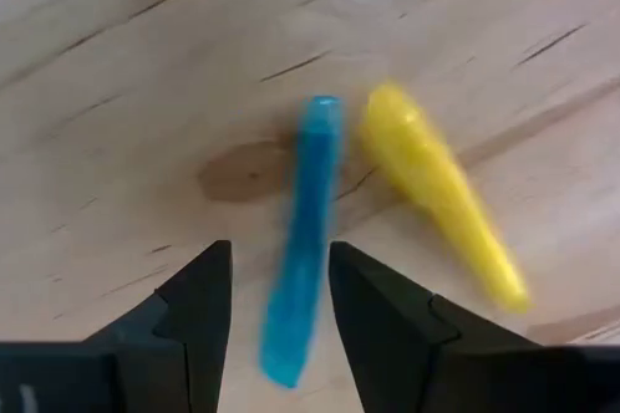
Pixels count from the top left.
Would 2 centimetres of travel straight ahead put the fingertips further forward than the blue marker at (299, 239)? Yes
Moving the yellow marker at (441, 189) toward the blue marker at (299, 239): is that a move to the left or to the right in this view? left
